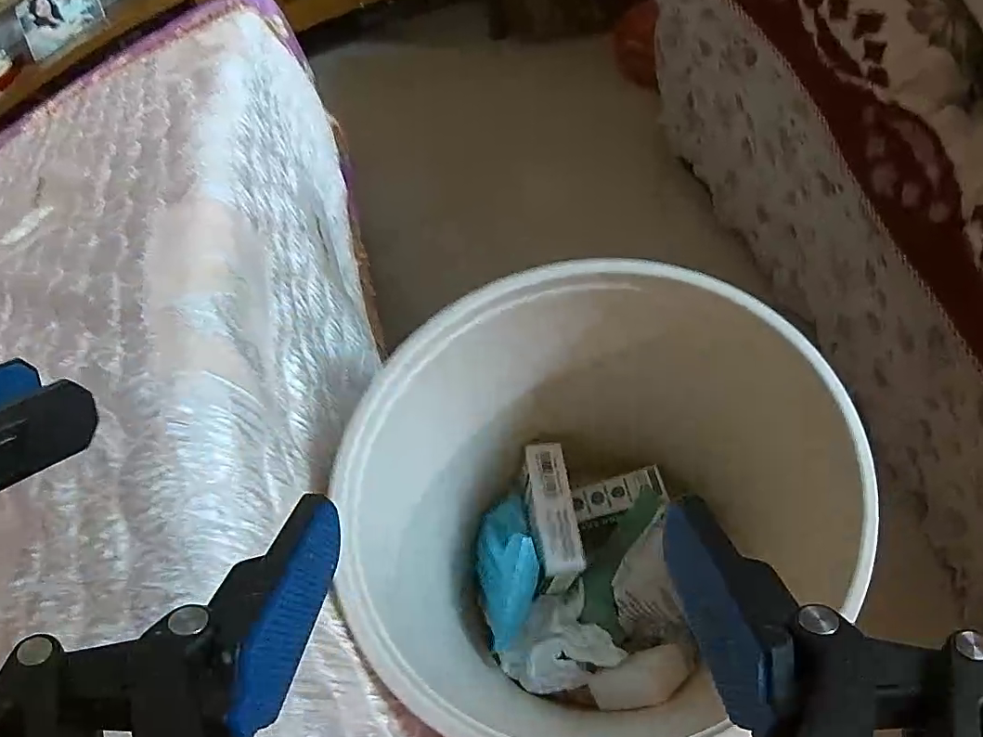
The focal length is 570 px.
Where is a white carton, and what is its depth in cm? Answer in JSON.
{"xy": [555, 518], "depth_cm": 39.6}
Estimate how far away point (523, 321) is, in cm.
33.6
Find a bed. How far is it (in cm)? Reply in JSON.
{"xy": [145, 294], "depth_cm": 25.2}
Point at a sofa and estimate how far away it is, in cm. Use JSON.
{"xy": [904, 219], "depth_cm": 34.7}
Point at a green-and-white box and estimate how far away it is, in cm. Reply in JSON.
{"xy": [623, 497], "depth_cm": 44.8}
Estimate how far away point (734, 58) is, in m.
0.552
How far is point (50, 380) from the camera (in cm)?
23.2
